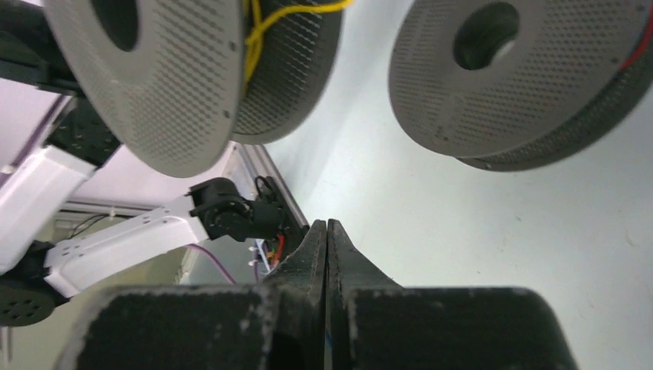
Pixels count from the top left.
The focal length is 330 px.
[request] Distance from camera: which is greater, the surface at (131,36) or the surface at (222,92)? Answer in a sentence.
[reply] Of the surface at (131,36) and the surface at (222,92), the camera is farther from the surface at (131,36).
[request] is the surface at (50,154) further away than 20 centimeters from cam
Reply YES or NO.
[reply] YES
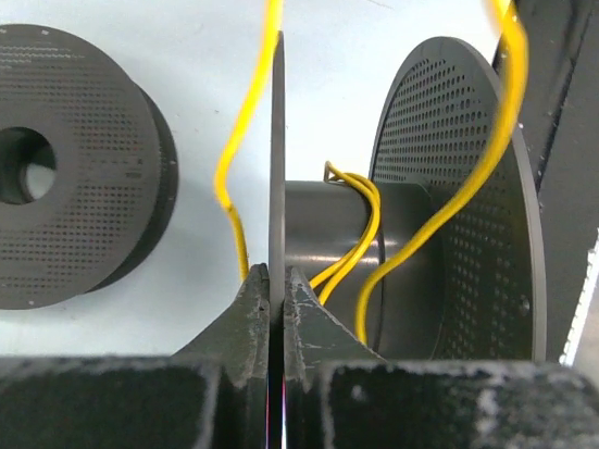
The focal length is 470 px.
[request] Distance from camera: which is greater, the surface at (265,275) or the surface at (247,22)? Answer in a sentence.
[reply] Of the surface at (265,275) and the surface at (247,22), the camera is farther from the surface at (247,22).
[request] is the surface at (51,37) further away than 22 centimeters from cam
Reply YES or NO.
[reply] YES
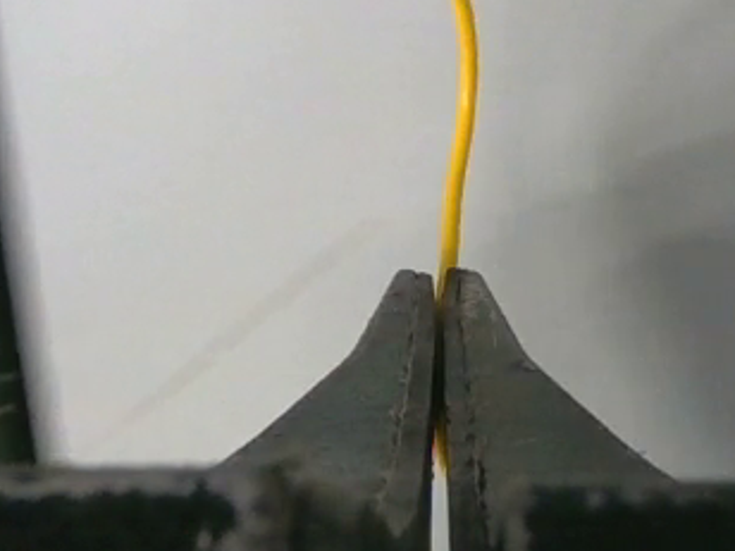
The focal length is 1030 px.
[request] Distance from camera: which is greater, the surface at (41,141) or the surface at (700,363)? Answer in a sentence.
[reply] Of the surface at (41,141) and the surface at (700,363), the camera is farther from the surface at (41,141).
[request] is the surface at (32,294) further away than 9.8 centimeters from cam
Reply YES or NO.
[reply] YES
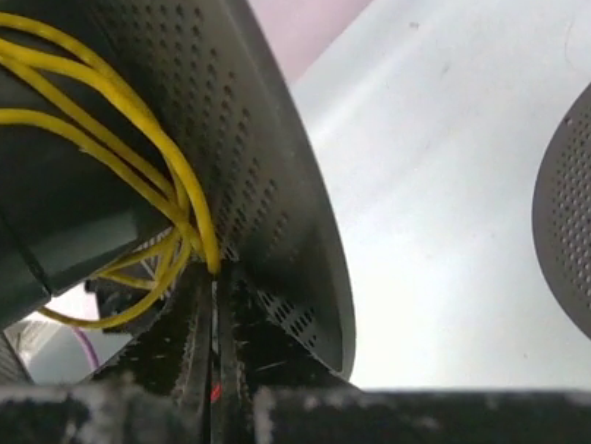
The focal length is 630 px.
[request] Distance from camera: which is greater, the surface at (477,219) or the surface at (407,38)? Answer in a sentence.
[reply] Of the surface at (477,219) and the surface at (407,38), the camera is farther from the surface at (407,38).
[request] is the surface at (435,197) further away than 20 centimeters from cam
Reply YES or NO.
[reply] YES
